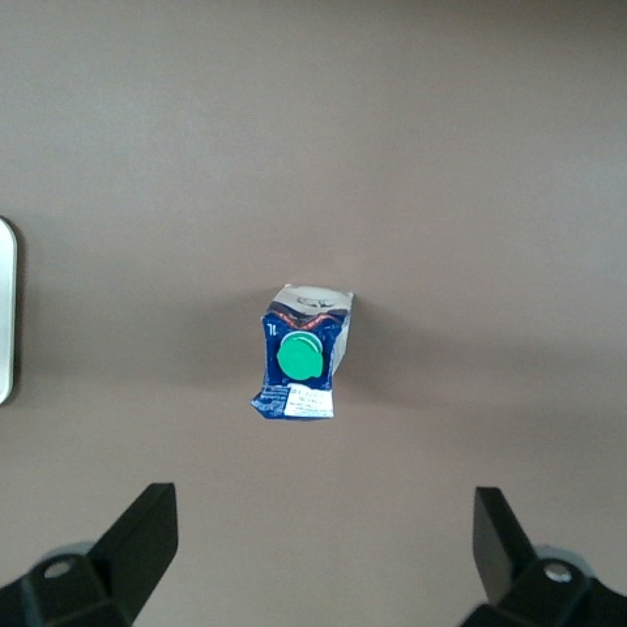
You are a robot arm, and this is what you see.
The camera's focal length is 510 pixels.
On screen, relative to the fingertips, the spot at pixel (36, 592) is lower.
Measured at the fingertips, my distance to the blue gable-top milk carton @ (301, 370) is 8.5in.
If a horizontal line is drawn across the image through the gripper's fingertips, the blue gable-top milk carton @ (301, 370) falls above it.
